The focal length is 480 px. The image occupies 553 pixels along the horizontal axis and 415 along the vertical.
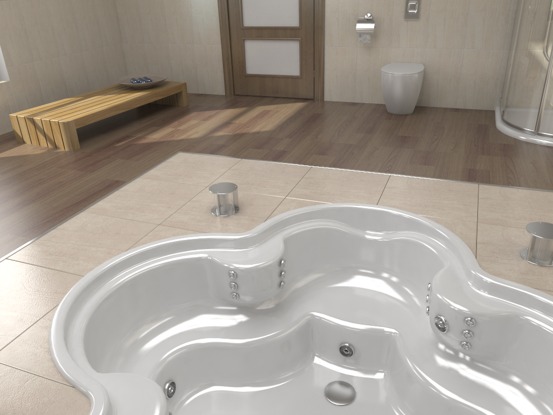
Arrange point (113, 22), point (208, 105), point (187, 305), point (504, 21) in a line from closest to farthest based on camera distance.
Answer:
point (187, 305) < point (504, 21) < point (208, 105) < point (113, 22)

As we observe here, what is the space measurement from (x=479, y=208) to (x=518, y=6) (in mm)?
2073

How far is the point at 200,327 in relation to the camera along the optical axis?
2303 millimetres

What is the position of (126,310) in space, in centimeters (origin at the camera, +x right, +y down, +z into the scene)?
(-67, 46, 213)

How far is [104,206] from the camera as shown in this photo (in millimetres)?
2658

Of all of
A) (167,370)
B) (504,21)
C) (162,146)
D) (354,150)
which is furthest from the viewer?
(504,21)

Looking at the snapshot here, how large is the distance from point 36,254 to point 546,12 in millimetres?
3323

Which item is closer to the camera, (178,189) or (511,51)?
(178,189)

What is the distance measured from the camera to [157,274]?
2.21m

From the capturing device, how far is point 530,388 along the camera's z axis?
183 centimetres

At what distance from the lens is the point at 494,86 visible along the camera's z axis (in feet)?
13.3

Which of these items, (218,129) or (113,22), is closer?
(218,129)

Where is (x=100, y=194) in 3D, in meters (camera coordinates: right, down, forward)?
(-1.03, -0.08, 2.81)

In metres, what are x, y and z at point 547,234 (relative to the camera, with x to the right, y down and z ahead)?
(1.10, 0.11, 1.95)

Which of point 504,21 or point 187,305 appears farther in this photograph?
point 504,21

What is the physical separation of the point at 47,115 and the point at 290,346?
261 cm

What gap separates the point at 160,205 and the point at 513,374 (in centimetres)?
187

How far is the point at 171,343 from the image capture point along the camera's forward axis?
2213mm

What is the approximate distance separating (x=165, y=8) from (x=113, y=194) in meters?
2.83

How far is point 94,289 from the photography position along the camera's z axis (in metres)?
2.00

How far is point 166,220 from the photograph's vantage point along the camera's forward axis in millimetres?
2478

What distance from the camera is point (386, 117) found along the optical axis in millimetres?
4052

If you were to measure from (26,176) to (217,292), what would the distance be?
5.49ft
